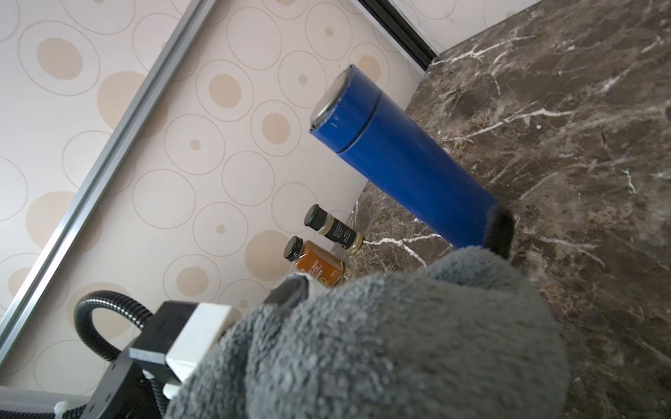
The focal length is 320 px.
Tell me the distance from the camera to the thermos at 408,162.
280 mm
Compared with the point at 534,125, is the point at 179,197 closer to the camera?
no
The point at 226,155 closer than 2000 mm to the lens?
yes
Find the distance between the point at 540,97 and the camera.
388 mm
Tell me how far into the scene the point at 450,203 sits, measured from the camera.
302 mm
